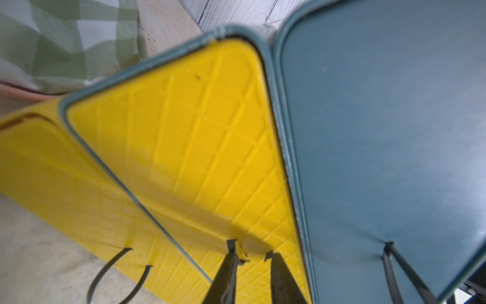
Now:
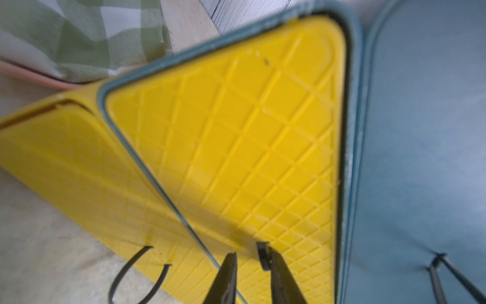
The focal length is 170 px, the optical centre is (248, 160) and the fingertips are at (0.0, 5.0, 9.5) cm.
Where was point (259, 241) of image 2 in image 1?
[229, 239]
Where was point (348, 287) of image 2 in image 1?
[317, 279]
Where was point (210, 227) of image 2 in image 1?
[181, 227]
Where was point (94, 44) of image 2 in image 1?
[71, 56]
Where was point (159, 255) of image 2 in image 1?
[139, 256]
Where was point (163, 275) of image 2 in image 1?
[144, 276]
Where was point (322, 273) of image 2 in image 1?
[292, 267]
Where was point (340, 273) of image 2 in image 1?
[307, 266]
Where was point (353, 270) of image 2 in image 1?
[318, 262]
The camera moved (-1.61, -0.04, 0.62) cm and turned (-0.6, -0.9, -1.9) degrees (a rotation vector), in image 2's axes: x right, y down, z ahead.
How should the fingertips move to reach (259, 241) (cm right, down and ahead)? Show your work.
Match in image 1: (229, 239)
Lens distortion: small
With the camera's turn undone = (229, 239) rotated by (0.6, 0.9, 1.9) degrees = (229, 236)
Shift in x = 229 − 259 = -30 px
Pixels from centre = 229 − 248 = -19 px
Depth = (focal length × move right − pixels from centre × move ahead) / shift = (170 × (-1.61) − (-19) × 0.62) / (-30) = (-273.7 − (-11.78)) / (-30) = -261.92 / (-30) = 8.7 cm
Right of the camera ≈ 0.6 cm
Down from the camera ≈ 3.9 cm
Offset = (right, down, depth) − fingertips = (0.6, 3.9, 8.7) − (0.0, 5.0, 9.5) = (0.6, -1.1, -0.8) cm
Between the fingers? maybe
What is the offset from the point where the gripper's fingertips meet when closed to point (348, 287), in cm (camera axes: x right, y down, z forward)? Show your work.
Match in image 1: (317, 279)
Lens distortion: small
With the camera's turn undone = (317, 279) rotated by (0.6, 0.9, 1.9) degrees = (316, 279)
Shift in x = 316 − 348 = -32 px
Pixels from centre = 316 − 248 = 68 px
Depth = (focal length × move right − pixels from centre × move ahead) / shift = (170 × (-1.61) − 68 × 0.62) / (-32) = (-273.7 − 42.16) / (-32) = -315.86 / (-32) = 9.9 cm
Right of the camera ≈ 5.8 cm
Down from the camera ≈ 6.9 cm
Offset = (right, down, depth) − fingertips = (5.8, 6.9, 9.9) − (0.0, 5.0, 9.5) = (5.8, 1.9, 0.4) cm
Between the fingers? no
